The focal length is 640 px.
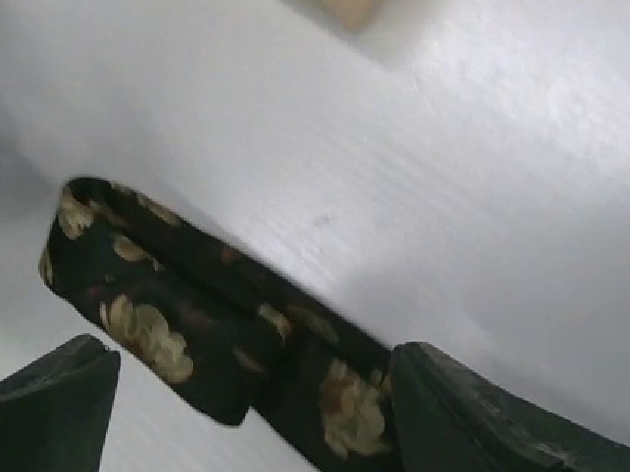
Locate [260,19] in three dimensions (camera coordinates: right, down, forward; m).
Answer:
(-0.019, -0.072, 0.215)

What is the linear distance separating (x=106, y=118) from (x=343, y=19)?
0.105m

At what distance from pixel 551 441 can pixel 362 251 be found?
12.0cm

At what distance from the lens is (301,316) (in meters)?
0.200

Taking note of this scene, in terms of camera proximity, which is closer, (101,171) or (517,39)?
(517,39)

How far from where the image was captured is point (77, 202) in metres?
0.207

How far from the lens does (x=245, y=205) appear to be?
0.717ft

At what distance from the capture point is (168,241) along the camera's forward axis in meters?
0.212

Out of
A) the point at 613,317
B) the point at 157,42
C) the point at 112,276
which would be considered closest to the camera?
the point at 613,317

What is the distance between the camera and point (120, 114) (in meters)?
0.239

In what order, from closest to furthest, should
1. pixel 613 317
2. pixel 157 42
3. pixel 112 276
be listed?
pixel 613 317 → pixel 112 276 → pixel 157 42

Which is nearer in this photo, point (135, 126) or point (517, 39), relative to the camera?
point (517, 39)

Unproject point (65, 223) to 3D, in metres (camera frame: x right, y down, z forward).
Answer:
(-0.082, -0.004, 0.204)

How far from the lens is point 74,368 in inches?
4.43

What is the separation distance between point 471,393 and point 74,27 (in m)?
0.215

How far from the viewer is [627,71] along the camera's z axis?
0.568 feet

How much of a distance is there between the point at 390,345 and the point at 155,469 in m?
0.107

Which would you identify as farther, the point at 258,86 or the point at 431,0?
the point at 258,86

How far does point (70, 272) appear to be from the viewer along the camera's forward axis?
0.203 metres

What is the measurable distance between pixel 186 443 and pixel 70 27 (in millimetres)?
168

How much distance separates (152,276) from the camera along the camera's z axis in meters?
0.197

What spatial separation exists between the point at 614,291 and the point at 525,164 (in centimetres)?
4.1

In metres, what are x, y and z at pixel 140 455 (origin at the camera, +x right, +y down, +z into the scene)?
(-0.068, 0.085, 0.238)
